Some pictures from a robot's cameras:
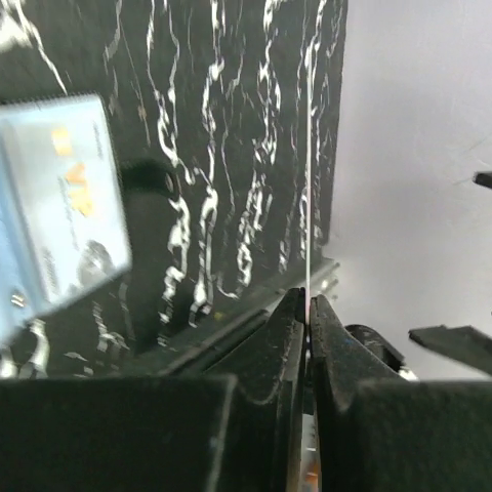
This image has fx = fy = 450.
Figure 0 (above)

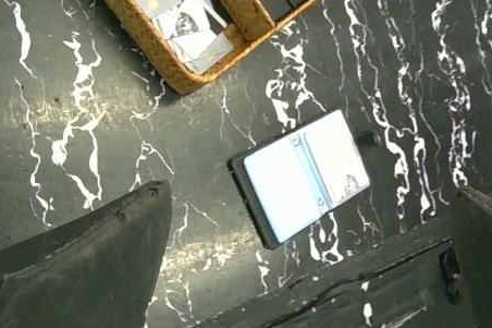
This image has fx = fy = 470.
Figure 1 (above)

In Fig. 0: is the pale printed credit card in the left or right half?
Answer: left
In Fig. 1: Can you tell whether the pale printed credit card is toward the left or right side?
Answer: right
